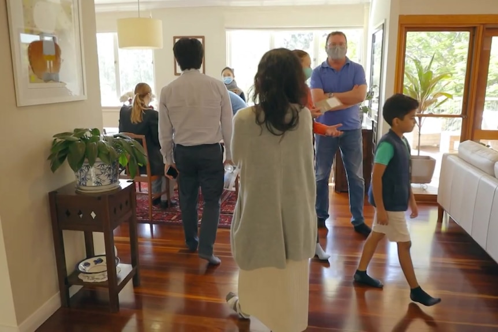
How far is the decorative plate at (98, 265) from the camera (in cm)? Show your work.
Edges: (77, 268), (119, 259)
Physical size: about 25.4 cm
Size in pixels = sqrt((119 - 77)^2 + (268 - 259)^2) = 43 px
Focal length: about 410 px
Depth = focal length * physical size / size in pixels = 410 * 25.4 / 43 = 242.2 cm
